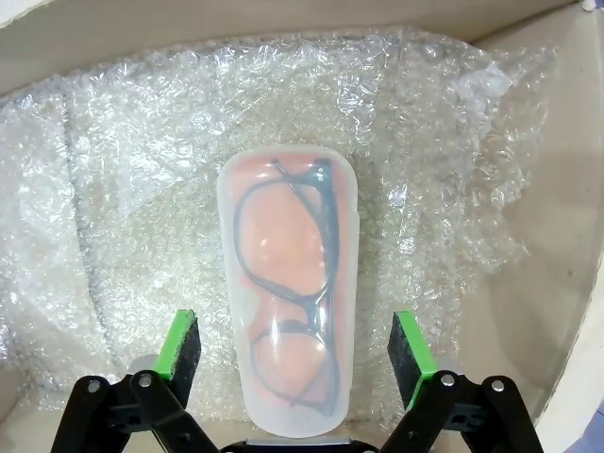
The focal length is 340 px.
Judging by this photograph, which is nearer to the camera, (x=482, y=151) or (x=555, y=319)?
(x=555, y=319)

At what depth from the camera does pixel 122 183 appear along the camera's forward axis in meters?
0.17

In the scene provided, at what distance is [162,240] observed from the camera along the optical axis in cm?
18.0

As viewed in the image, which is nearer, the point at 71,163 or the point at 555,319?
the point at 555,319

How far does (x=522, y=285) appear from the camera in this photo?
120 millimetres

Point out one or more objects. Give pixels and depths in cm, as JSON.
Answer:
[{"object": "pink case", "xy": [288, 302], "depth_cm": 16.8}, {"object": "bubble wrap", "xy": [142, 170], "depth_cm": 16.8}]

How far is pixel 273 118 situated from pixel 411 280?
0.11m

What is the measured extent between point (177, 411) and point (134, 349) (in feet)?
0.49

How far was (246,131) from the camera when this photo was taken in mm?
161

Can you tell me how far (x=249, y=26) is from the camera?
123 mm

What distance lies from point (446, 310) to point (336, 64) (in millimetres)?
138

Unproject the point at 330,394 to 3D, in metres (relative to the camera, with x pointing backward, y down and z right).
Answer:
(-0.181, 0.093, 0.016)

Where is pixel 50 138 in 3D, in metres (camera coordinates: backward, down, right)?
(-0.160, -0.057, -0.152)

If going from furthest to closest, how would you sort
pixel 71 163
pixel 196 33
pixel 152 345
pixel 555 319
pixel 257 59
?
pixel 152 345 → pixel 71 163 → pixel 257 59 → pixel 196 33 → pixel 555 319

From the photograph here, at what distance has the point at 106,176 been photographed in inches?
6.65

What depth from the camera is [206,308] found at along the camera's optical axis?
0.628 ft

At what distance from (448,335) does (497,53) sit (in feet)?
0.47

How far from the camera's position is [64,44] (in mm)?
102
